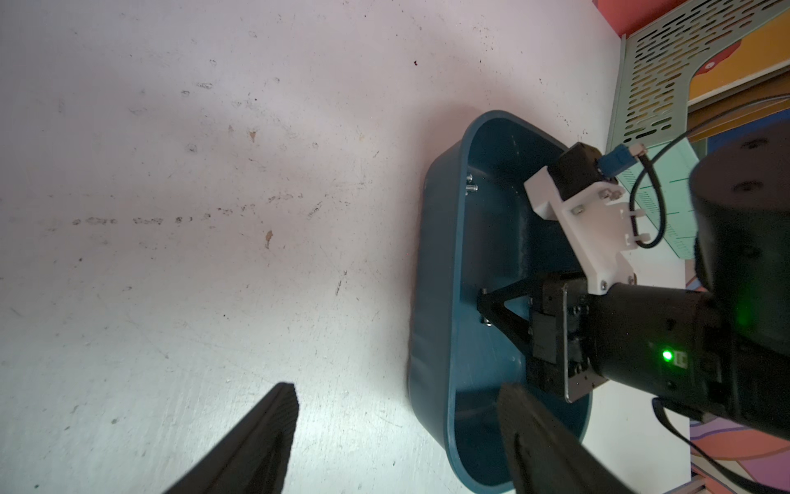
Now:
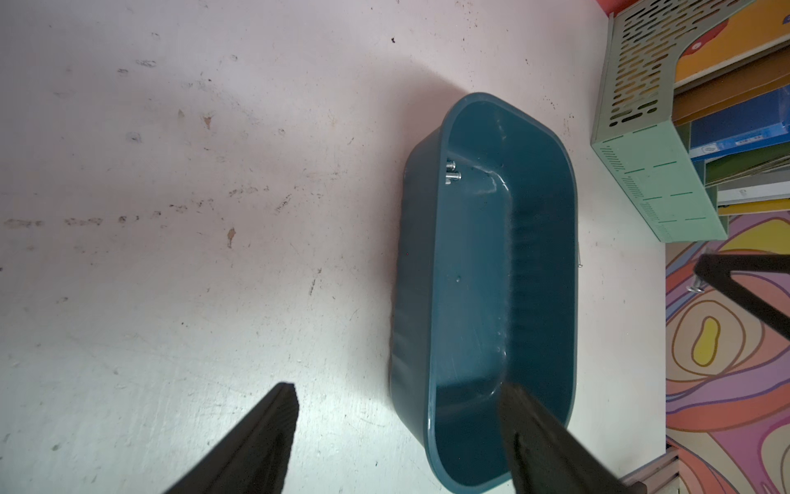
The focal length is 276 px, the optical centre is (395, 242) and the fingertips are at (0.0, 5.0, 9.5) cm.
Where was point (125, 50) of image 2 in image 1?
[188, 74]
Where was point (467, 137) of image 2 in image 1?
[484, 152]
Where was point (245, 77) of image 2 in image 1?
[285, 96]
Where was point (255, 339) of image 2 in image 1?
[286, 334]
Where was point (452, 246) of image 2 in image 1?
[469, 255]
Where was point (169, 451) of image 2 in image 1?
[208, 433]
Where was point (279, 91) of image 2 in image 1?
[314, 109]
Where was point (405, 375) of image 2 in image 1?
[425, 376]
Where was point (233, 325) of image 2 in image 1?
[267, 320]
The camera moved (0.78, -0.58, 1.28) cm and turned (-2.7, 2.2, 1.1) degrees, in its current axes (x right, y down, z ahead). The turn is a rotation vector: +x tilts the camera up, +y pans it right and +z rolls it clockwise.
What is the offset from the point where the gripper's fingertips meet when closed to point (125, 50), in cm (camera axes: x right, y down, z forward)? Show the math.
Same point in image 1: (188, 74)
Lens distortion: small
Without the rotation = (188, 74) rotated by (2.7, -2.2, -1.1) degrees = (161, 54)
Shift in x = 161 - 125 = 36 px
Pixels from centre = 161 - 395 = -234 px
Depth = (focal length * move right - pixels from centre * move ahead) / shift = (276 * 0.78 - (-234) * 1.28) / 36 = (215.28 - (-299.52)) / 36 = 514.8 / 36 = 14.3 cm
Right of the camera ~ -14.0 cm
Down from the camera ~ -9.4 cm
Offset = (right, down, depth) - fingertips = (-14.0, -9.4, 14.3) - (0.0, 5.0, 9.5) = (-14.0, -14.4, 4.8) cm
Is that point where the fingertips would close? no
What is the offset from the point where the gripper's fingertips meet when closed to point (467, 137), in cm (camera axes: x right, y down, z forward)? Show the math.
Same point in image 1: (484, 152)
Lens distortion: small
Without the rotation = (484, 152) rotated by (2.7, -2.2, -1.1) degrees = (472, 137)
Shift in x = 472 - 467 = 5 px, too small to triangulate
Estimated depth ~ 23.3 cm
Right of the camera ~ 6.1 cm
Down from the camera ~ -8.3 cm
Offset = (right, down, depth) - fingertips = (6.1, -8.3, 23.3) - (0.0, 5.0, 9.5) = (6.1, -13.3, 13.8) cm
Is that point where the fingertips would close? no
